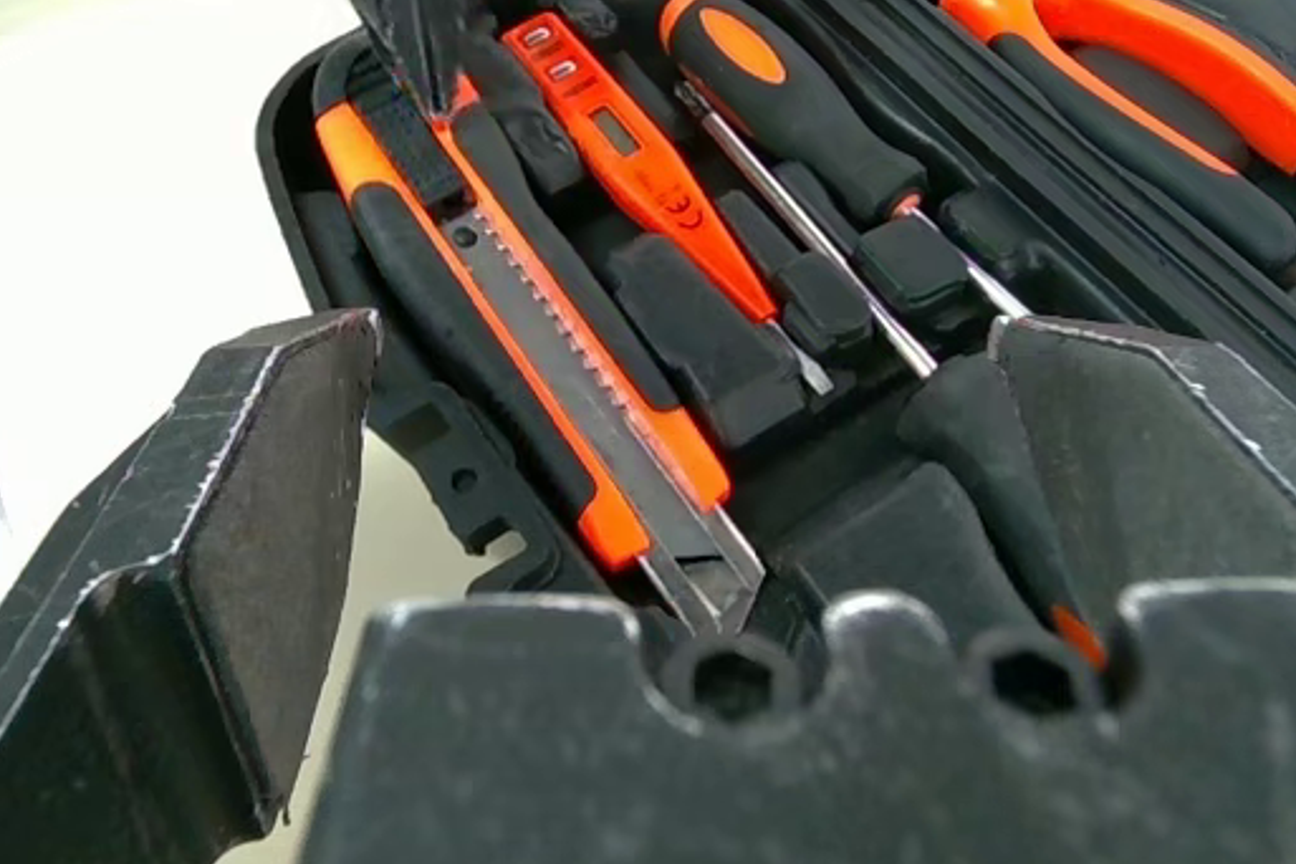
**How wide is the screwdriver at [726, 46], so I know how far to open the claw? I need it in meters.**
Roughly 0.022 meters.

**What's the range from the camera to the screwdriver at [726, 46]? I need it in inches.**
9.5 inches from the camera.

